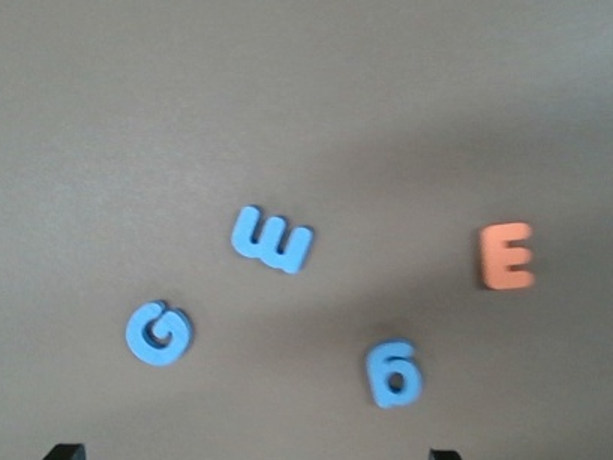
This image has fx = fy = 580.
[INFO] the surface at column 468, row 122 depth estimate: 0.284 metres
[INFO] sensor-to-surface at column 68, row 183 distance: 0.296 metres
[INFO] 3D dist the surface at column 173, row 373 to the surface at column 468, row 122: 0.197 metres
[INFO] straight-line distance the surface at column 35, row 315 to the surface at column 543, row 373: 0.266 metres
